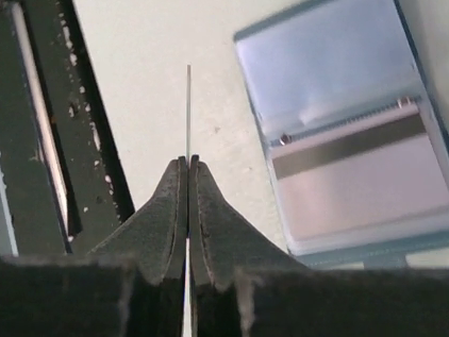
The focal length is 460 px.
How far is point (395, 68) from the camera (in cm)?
25.1
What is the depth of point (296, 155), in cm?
26.9
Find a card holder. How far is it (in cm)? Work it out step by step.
Location: (363, 164)
Edges: (299, 5), (392, 254)
Apparent size = √((392 − 299)² + (254 − 5)²) = 266 px
Real size ≈ 15.1 cm
Depth = focal length × real size / apparent size = 460 × 15.1 / 266 = 26.1 cm
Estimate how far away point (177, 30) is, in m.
0.344
